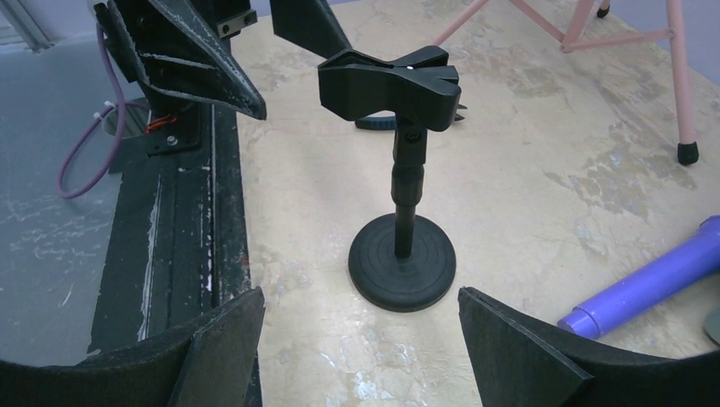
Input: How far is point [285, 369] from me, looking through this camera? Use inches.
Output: 12.9 in, roughly.
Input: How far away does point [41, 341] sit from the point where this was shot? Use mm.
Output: About 342 mm from the camera.
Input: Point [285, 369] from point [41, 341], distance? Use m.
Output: Around 0.235 m.
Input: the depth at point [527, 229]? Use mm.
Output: Maybe 403 mm.
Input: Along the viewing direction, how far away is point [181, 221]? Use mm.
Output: The depth is 425 mm.
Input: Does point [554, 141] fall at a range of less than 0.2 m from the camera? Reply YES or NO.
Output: NO
